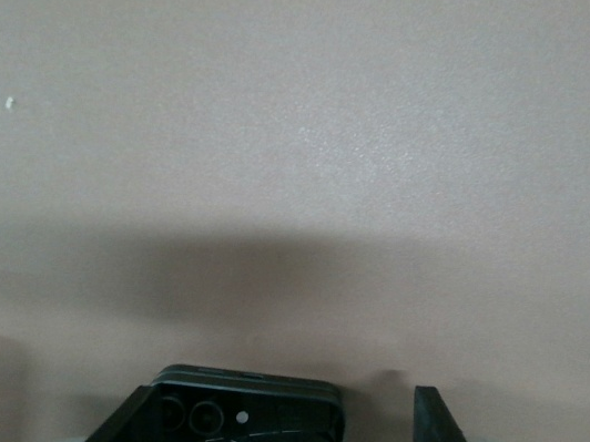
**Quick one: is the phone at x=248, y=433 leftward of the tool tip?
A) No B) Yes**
B

